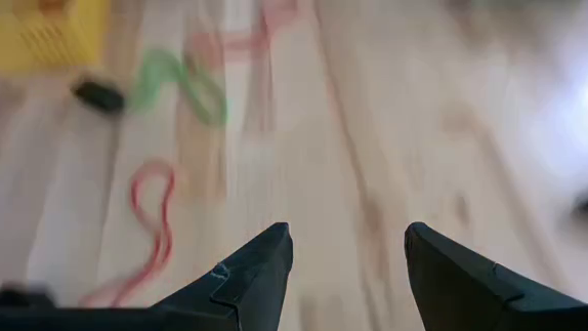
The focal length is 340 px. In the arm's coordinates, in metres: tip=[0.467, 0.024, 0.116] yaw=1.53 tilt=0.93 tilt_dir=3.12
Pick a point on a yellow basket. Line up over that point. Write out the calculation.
Yellow basket: at (49, 30)
Spot straight below the gripper: (342, 313)
Error right in the picture ≈ -0.236 m
Error up in the picture ≈ 0.207 m
Picture right, in the arm's axes = (cos(yaw), sin(yaw)) = (cos(1.53), sin(1.53)) = (0.041, 0.999)
Picture up, in the arm's axes = (-sin(yaw), cos(yaw)) = (-0.999, 0.041)
Move = error right · picture right + error up · picture up = -0.236 · (0.041, 0.999) + 0.207 · (-0.999, 0.041) = (-0.216, -0.227) m
New position = tip + move = (0.467, 0.024) + (-0.216, -0.227) = (0.251, -0.203) m
Length of the move = √((-0.216)² + (-0.227)²) = 0.313 m
Lined up already (within 0.02 m)? 0.313 ≥ 0.02, so no
